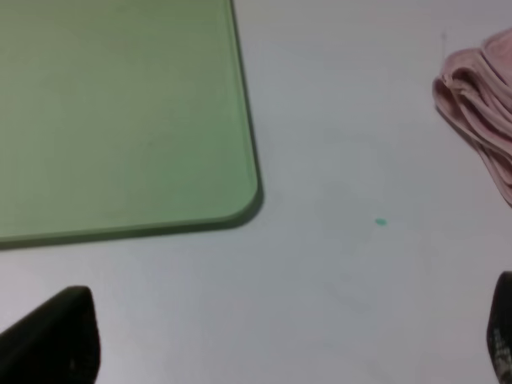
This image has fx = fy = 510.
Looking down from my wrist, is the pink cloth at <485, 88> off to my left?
Nope
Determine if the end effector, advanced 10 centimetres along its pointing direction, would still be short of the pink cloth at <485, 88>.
Yep
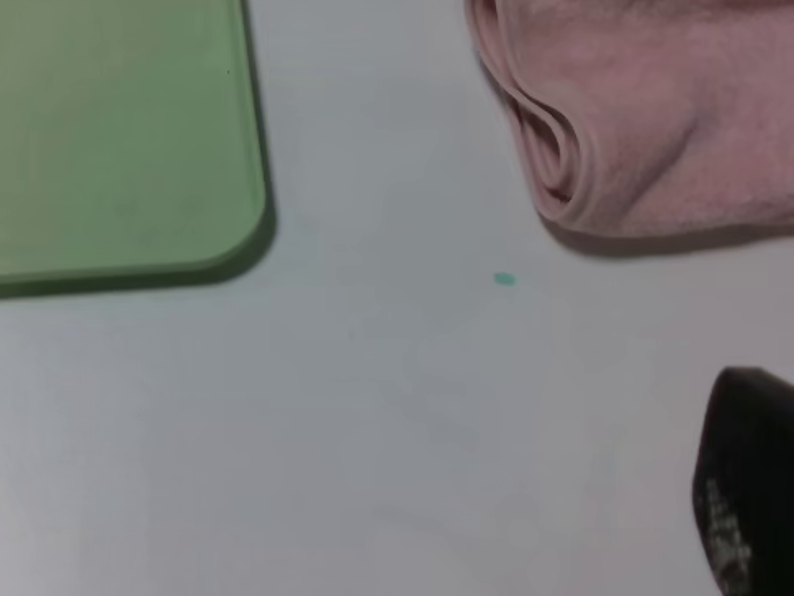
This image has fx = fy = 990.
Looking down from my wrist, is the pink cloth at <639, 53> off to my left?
Nope
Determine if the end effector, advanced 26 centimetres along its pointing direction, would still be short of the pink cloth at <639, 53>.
Yep
